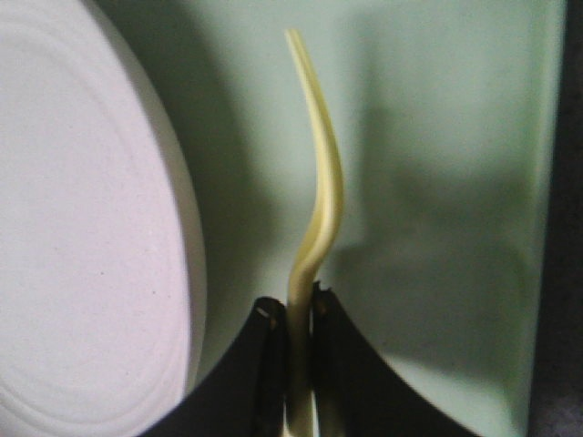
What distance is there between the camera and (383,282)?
12.9cm

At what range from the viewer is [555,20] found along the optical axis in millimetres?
99

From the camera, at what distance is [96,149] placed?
0.166m

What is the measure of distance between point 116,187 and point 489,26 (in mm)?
130

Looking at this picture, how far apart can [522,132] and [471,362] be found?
2.45 inches

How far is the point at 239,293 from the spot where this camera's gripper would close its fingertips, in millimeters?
42

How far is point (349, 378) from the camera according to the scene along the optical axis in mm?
75

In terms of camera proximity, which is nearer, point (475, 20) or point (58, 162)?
point (475, 20)

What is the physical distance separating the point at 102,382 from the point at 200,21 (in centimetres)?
15.1

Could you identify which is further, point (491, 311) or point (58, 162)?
point (58, 162)

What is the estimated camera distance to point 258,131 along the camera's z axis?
0.137 meters

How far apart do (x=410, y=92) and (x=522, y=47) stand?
0.086 feet

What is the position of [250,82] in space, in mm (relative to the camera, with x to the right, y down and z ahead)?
(-12, -38, 135)

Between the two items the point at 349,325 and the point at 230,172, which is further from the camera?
the point at 230,172

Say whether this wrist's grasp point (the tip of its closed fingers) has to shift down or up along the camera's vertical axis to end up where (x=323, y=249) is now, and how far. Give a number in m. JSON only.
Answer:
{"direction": "up", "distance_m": 0.022}

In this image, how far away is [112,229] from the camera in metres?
0.171

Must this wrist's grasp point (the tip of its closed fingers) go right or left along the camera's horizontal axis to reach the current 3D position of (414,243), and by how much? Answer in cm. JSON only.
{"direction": "right", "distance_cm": 3.1}

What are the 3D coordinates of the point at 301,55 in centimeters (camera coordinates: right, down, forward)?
(0.4, -4.1, 12.2)

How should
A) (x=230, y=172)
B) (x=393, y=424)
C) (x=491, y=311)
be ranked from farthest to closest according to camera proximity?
(x=230, y=172) → (x=491, y=311) → (x=393, y=424)

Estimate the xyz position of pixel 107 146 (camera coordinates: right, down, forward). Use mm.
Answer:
(-66, -22, 163)

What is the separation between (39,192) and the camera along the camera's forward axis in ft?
0.606

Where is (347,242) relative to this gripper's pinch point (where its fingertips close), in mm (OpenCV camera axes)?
(14, -22, 15)

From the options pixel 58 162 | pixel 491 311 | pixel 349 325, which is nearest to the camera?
pixel 349 325

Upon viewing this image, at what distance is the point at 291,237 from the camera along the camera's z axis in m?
0.139

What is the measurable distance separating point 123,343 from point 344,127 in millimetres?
126

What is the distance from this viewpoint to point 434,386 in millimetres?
129

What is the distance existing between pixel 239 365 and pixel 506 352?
0.076 m
